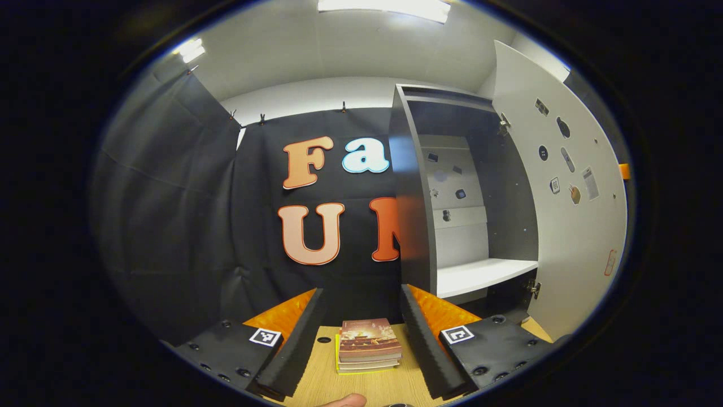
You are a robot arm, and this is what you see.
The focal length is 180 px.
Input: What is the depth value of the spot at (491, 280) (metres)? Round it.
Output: 0.29m
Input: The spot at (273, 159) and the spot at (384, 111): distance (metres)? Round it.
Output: 0.72m
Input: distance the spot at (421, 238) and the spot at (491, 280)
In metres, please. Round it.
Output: 0.21m
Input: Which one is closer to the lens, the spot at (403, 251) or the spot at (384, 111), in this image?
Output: The spot at (403, 251)
